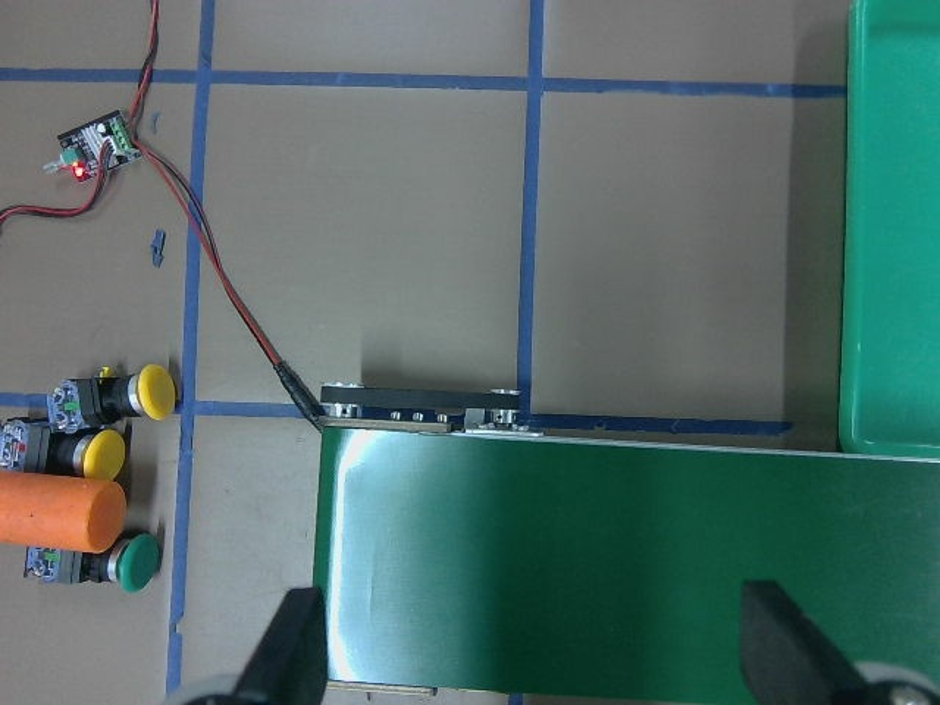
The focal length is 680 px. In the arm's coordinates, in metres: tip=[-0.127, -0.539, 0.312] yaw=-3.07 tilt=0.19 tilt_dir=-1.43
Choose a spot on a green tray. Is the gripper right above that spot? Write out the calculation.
Green tray: pixel (889, 404)
Spot straight below the gripper: (505, 483)
Error right in the picture ≈ 0.268 m
Error up in the picture ≈ 0.041 m
Picture right, in the arm's axes = (cos(yaw), sin(yaw)) = (cos(-3.07), sin(-3.07)) = (-0.997, -0.072)
Picture up, in the arm's axes = (-sin(yaw), cos(yaw)) = (0.072, -0.997)
Move = error right · picture right + error up · picture up = 0.268 · (-0.997, -0.072) + 0.041 · (0.072, -0.997) = (-0.264, -0.060) m
New position = tip + move = (-0.127, -0.539) + (-0.264, -0.060) = (-0.391, -0.599) m
Distance to move = √((-0.264)² + (-0.060)²) = 0.271 m
Lined up (within 0.02 m)? 0.271 ≥ 0.02, so no
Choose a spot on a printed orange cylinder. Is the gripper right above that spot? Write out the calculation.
Printed orange cylinder: pixel (47, 510)
Spot straight below the gripper: (505, 483)
Error right in the picture ≈ -0.286 m
Error up in the picture ≈ -0.012 m
Picture right, in the arm's axes = (cos(yaw), sin(yaw)) = (cos(-3.07), sin(-3.07)) = (-0.997, -0.072)
Picture up, in the arm's axes = (-sin(yaw), cos(yaw)) = (0.072, -0.997)
Move = error right · picture right + error up · picture up = -0.286 · (-0.997, -0.072) + (-0.012) · (0.072, -0.997) = (0.284, 0.033) m
New position = tip + move = (-0.127, -0.539) + (0.284, 0.033) = (0.157, -0.506) m
Distance to move = √(0.284² + 0.033²) = 0.286 m
Lined up (within 0.02 m)? 0.286 ≥ 0.02, so no
